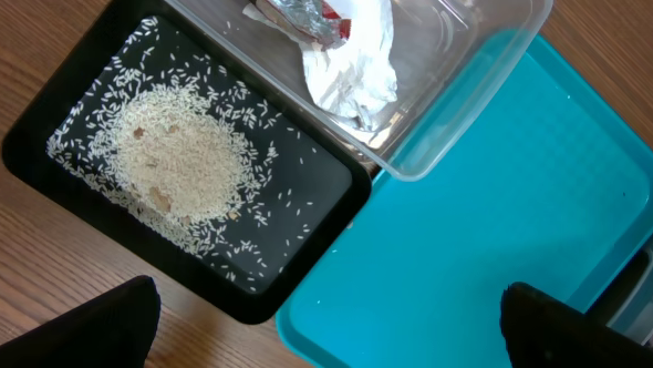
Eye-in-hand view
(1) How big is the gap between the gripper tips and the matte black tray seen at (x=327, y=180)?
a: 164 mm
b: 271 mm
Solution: b
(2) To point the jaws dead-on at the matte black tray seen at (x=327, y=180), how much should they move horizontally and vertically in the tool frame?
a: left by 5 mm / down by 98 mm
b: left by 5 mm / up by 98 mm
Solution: a
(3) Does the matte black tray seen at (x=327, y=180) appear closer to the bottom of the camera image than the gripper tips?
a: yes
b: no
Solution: b
